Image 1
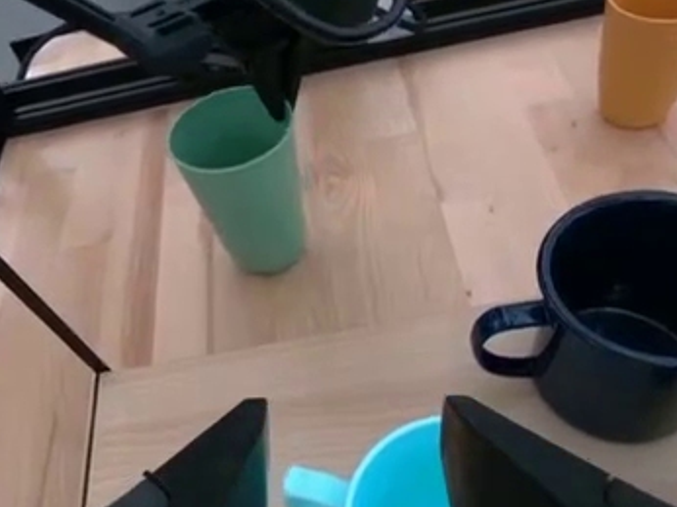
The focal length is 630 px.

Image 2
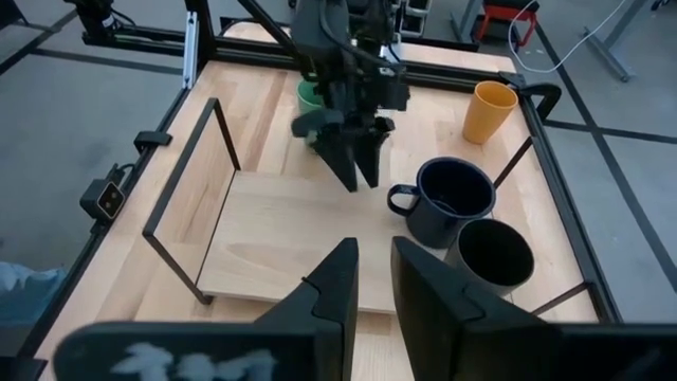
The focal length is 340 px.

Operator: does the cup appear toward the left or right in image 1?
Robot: left
